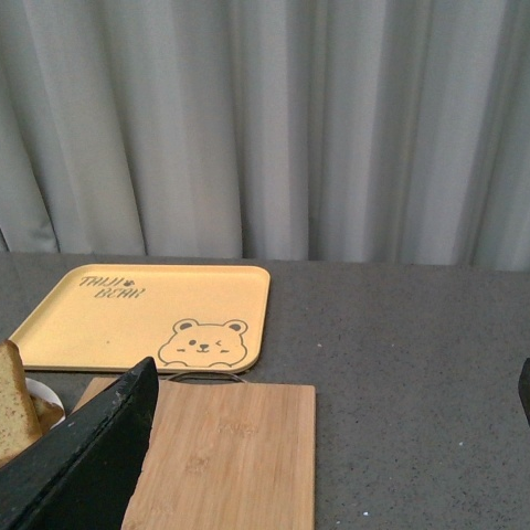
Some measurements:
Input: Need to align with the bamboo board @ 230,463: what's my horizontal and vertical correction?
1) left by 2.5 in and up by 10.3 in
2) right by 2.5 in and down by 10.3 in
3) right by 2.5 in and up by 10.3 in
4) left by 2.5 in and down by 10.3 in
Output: 4
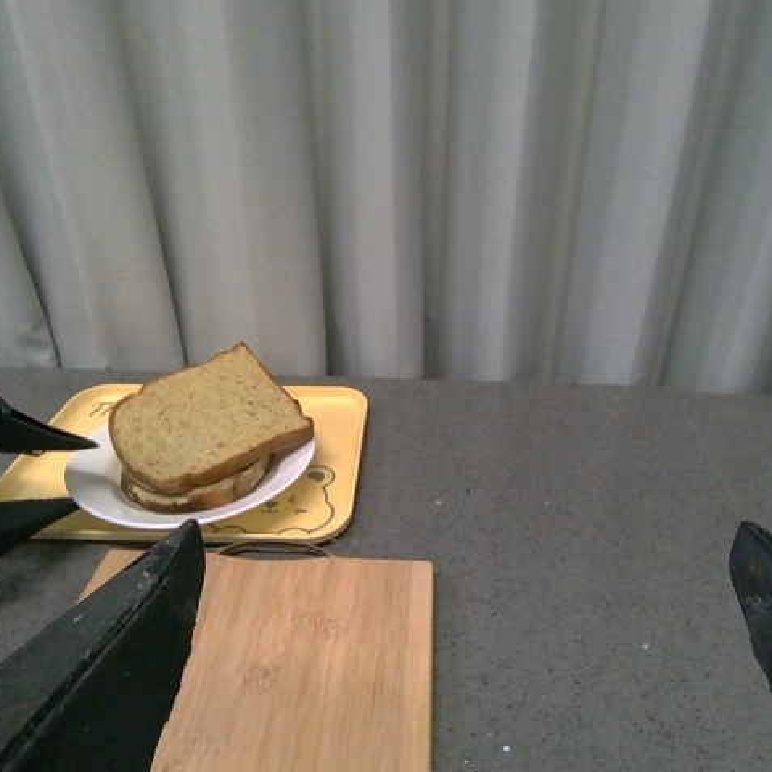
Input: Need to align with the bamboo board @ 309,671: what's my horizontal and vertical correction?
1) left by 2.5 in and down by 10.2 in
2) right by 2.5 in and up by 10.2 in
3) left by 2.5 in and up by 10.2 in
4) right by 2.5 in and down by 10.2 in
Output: 1
